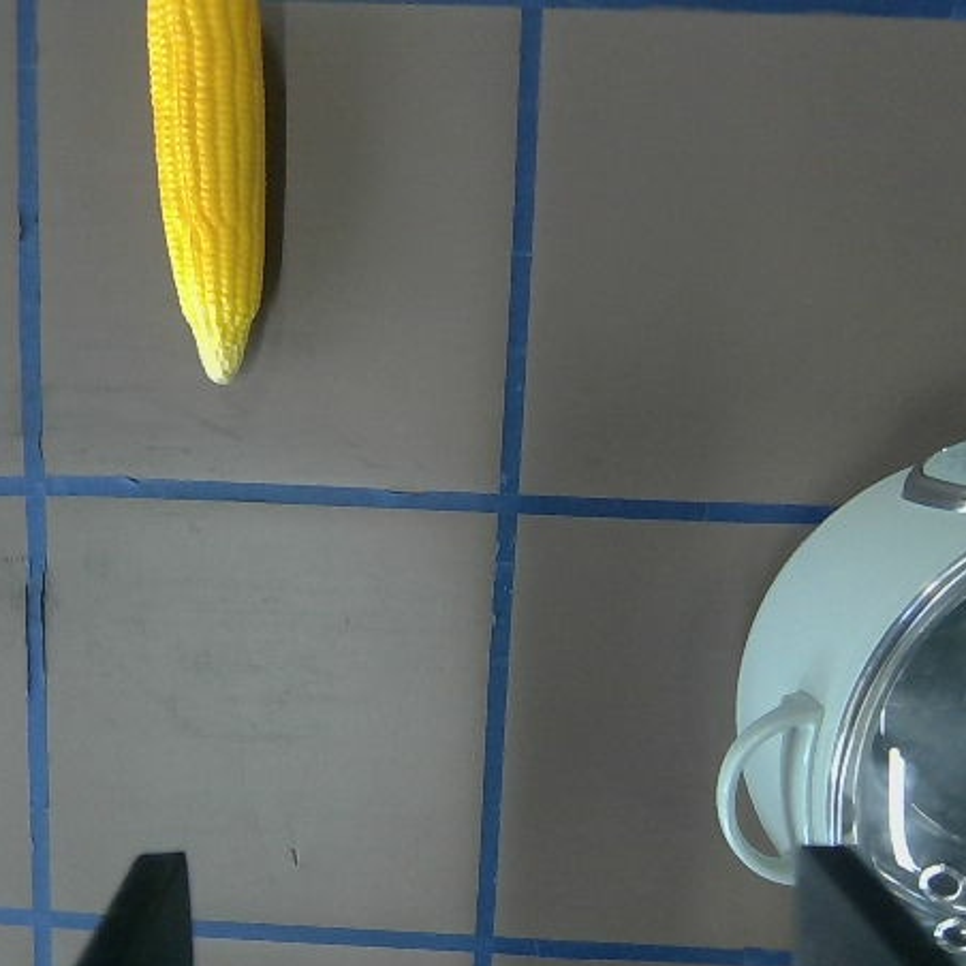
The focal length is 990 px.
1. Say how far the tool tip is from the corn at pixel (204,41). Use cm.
Looks like 39.2 centimetres.
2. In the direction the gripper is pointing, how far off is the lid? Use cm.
Around 26.9 centimetres to go.
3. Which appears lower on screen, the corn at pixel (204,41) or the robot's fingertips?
The robot's fingertips are lower in the picture.
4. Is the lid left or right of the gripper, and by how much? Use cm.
23.3 centimetres right, more or less.
